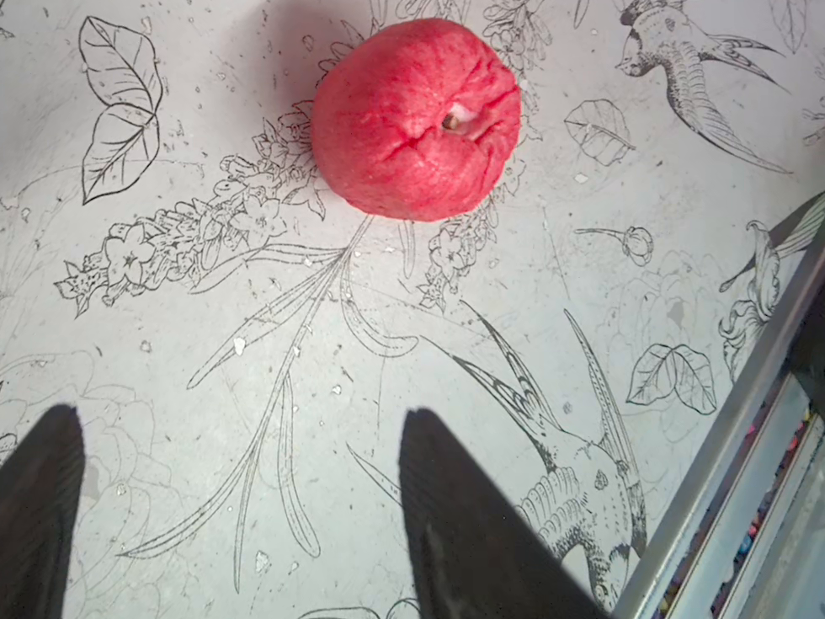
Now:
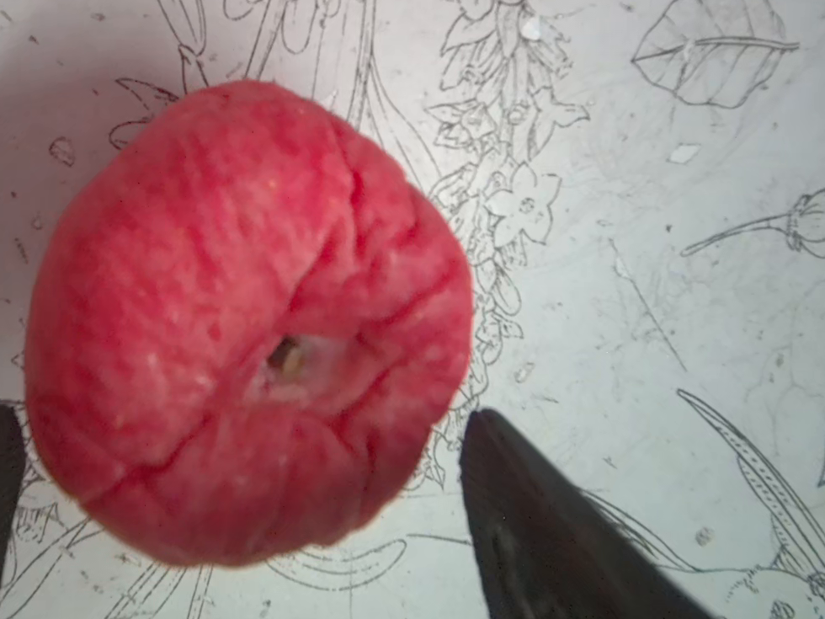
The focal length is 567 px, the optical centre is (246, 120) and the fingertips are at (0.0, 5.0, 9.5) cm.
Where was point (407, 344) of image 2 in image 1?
[499, 114]
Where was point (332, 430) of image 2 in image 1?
[474, 143]
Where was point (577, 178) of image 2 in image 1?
[533, 168]
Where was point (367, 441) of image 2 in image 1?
[488, 149]
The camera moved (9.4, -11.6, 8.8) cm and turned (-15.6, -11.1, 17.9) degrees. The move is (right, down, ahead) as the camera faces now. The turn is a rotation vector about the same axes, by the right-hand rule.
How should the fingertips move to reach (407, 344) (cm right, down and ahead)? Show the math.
In image 1: (499, 114)
Lens distortion: small
Corrected for the turn = (499, 114) rotated by (15.6, 11.1, -17.9) degrees = (623, -167)
Shift in y = -167 - 344 = -511 px
Pixels from centre = -167 - 120 = -287 px
Depth = (focal length · move down - pixels from centre · move ahead) / shift = (567 · (-11.6) - (-287) · 8.8) / (-511) = (-6577.2 - (-2525.6)) / (-511) = -4051.6 / (-511) = 7.9 cm
Right of the camera ≈ 2.3 cm
Down from the camera ≈ 2.9 cm
Offset = (right, down, depth) - fingertips = (2.3, 2.9, 7.9) - (0.0, 5.0, 9.5) = (2.3, -2.1, -1.6) cm
If I closed now, would that point be between the fingertips? no
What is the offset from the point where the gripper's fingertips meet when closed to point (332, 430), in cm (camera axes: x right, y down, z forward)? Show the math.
In image 1: (474, 143)
Lens distortion: small
Corrected for the turn = (474, 143) rotated by (15.6, 11.1, -17.9) degrees = (597, -121)
Shift in y = -121 - 430 = -551 px
Pixels from centre = -121 - 120 = -241 px
Depth = (focal length · move down - pixels from centre · move ahead) / shift = (567 · (-11.6) - (-241) · 8.8) / (-551) = (-6577.2 - (-2120.8)) / (-551) = -4456.4 / (-551) = 8.1 cm
Right of the camera ≈ 1.2 cm
Down from the camera ≈ 4.2 cm
Offset = (right, down, depth) - fingertips = (1.2, 4.2, 8.1) - (0.0, 5.0, 9.5) = (1.2, -0.8, -1.4) cm
If I closed now, would that point be between the fingertips? maybe
